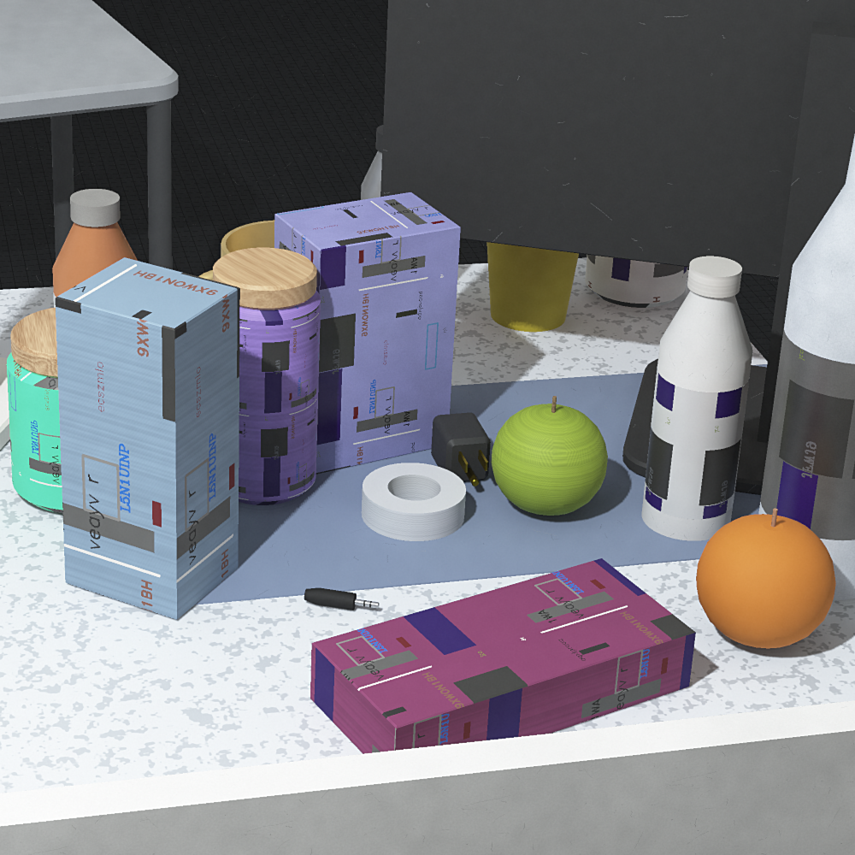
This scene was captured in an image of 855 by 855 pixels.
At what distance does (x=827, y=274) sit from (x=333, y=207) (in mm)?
326

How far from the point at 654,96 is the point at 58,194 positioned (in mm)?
1726

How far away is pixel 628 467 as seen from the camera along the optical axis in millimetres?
1356

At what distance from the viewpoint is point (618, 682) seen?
1114mm

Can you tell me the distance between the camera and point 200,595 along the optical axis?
3.926 ft

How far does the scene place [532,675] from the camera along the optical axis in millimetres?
1086

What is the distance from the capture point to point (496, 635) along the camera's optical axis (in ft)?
3.67

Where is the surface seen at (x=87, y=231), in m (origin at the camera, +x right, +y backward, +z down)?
(-0.207, -1.310, -0.120)

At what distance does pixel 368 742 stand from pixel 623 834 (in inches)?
8.63

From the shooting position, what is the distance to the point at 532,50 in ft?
4.34

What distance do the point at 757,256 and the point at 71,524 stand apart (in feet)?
1.53

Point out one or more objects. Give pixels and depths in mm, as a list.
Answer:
- plug (336,598): 1194 mm
- box (503,663): 1095 mm

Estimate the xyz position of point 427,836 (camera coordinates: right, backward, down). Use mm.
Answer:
(0, -857, 163)

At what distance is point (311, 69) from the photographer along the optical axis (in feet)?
13.12

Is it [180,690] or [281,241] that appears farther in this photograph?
[281,241]

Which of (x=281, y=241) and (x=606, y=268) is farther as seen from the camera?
(x=606, y=268)

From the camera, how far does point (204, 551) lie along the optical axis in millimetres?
1188

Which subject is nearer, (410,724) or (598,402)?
(410,724)
